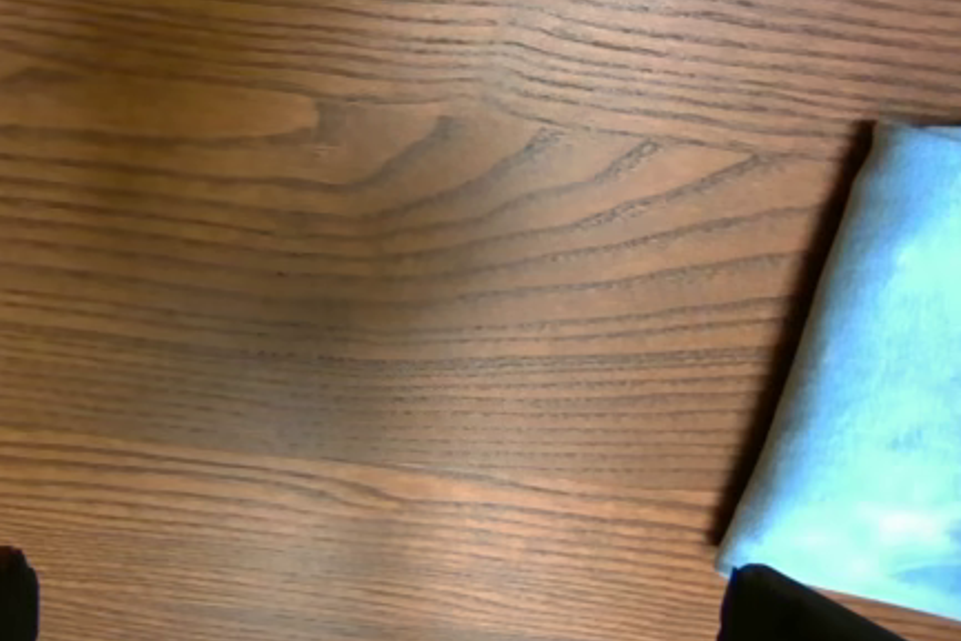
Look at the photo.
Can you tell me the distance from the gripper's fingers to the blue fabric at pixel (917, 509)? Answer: The fingertips are 0.245 m from the blue fabric.
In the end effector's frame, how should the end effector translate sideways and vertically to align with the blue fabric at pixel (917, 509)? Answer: Move 0.187 m right and 0.093 m down.
